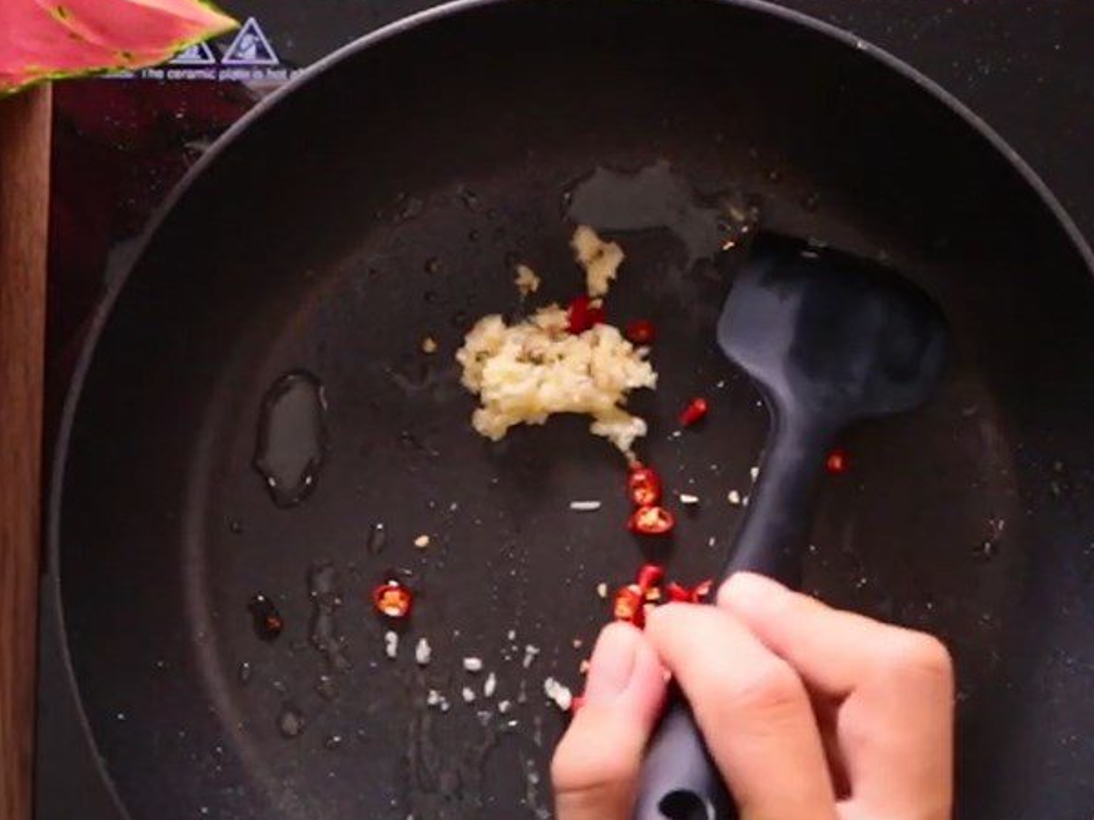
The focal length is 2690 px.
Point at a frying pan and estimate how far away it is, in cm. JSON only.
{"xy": [507, 567], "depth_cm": 68.0}
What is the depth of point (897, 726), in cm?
57.2
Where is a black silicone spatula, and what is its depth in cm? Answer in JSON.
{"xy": [808, 392], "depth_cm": 66.9}
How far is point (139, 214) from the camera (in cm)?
67.2
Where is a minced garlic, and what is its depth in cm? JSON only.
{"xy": [558, 363], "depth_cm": 67.9}
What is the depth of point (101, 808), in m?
0.666
